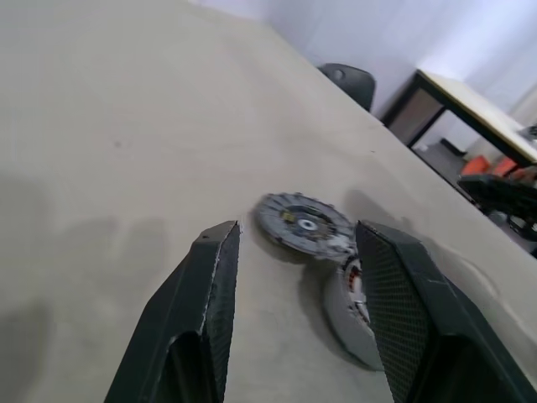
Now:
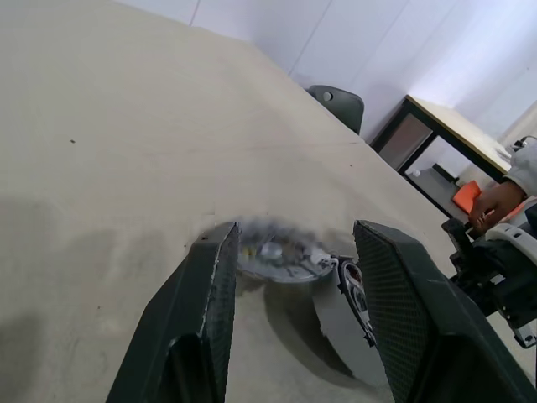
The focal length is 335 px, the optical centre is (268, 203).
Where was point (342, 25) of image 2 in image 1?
[355, 0]
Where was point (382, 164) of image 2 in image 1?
[401, 144]
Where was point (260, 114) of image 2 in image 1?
[282, 99]
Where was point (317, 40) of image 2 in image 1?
[329, 17]
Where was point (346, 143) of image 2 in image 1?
[366, 124]
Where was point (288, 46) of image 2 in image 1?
[299, 24]
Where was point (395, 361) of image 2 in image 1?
on the gripper
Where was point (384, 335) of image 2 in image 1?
on the gripper
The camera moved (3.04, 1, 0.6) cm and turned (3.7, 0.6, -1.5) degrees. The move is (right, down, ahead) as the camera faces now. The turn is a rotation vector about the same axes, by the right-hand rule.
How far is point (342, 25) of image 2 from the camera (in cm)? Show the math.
In image 1: (355, 0)
Lens distortion: small
With the camera's turn undone = (355, 0) rotated by (-3.7, -0.6, 1.5) degrees = (353, 31)
Disparity in x = 353 - 342 = 11 px
Pixels from centre = 353 - 268 = 85 px
Depth = (focal length * move right - pixels from centre * move ahead) / disparity = (335 * 3.04 - 85 * 0.6) / 11 = (1018.4 - 51) / 11 = 967.4 / 11 = 87.9 cm
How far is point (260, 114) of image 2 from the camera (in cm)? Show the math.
In image 1: (282, 99)
Lens distortion: small
With the camera's turn undone = (282, 99) rotated by (-3.7, -0.6, 1.5) degrees = (281, 123)
Disparity in x = 281 - 260 = 21 px
Pixels from centre = 281 - 268 = 13 px
Depth = (focal length * move right - pixels from centre * move ahead) / disparity = (335 * 3.04 - 13 * 0.6) / 21 = (1018.4 - 7.8) / 21 = 1010.6 / 21 = 48.1 cm
